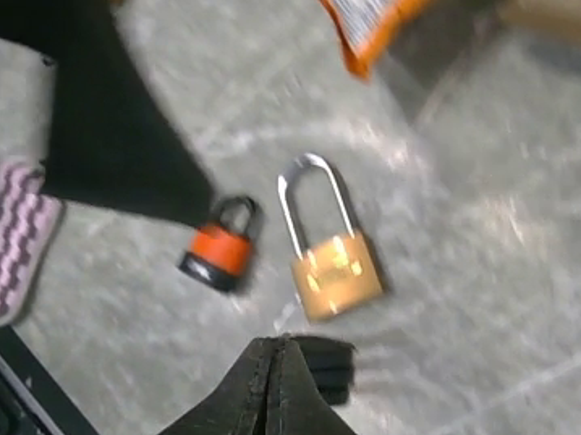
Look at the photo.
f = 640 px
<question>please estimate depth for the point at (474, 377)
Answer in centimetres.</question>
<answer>Depth: 38.3 cm.</answer>
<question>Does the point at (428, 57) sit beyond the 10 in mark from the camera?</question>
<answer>Yes</answer>
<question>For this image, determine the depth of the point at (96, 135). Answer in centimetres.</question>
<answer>The depth is 21.7 cm.</answer>
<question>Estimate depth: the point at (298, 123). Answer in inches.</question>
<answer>That's 18.7 in.</answer>
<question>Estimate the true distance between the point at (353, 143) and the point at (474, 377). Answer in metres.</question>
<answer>Approximately 0.179 m.</answer>
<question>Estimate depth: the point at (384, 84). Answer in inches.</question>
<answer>It's 17.7 in away.</answer>
